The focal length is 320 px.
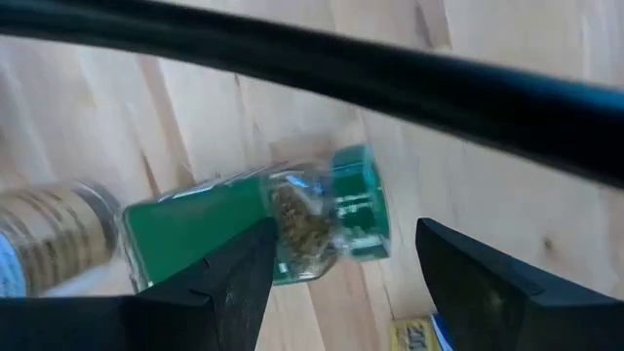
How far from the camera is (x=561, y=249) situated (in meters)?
0.133

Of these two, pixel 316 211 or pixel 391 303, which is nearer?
pixel 316 211

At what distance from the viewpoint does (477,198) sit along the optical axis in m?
0.136

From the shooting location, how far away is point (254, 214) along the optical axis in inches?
4.60

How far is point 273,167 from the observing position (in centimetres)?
15.1

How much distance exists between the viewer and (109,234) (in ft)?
0.558

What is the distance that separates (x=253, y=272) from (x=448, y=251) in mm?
51

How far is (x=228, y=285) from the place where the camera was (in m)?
0.065

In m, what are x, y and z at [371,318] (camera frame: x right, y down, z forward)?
(0.027, 0.070, 0.156)

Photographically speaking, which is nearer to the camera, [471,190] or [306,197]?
[306,197]

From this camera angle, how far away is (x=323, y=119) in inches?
5.60

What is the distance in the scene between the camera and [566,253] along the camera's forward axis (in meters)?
0.133

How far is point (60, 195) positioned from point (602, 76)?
0.249m

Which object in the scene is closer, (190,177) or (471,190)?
(471,190)

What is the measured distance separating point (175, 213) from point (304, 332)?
0.307ft

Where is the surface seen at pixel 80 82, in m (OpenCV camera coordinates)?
(-0.124, -0.050, 0.163)

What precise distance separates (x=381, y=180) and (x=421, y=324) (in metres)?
0.069
